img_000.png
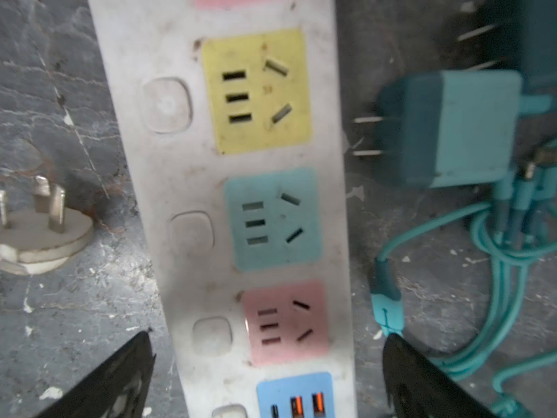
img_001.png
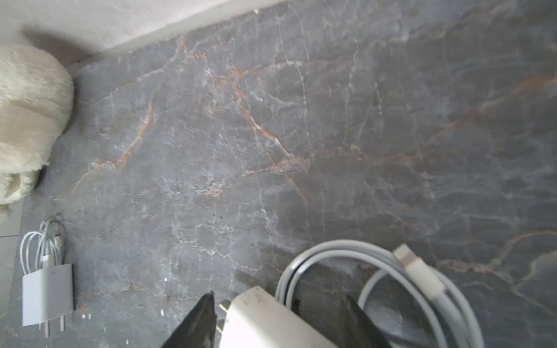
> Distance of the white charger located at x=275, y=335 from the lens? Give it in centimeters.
9.3
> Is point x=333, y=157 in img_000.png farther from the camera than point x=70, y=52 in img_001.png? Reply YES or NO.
NO
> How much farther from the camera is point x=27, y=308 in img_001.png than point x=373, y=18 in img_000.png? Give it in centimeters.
12.8
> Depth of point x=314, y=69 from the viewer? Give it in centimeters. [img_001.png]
12.9
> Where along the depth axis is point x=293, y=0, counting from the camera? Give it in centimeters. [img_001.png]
14.1
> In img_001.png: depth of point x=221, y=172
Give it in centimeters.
15.5
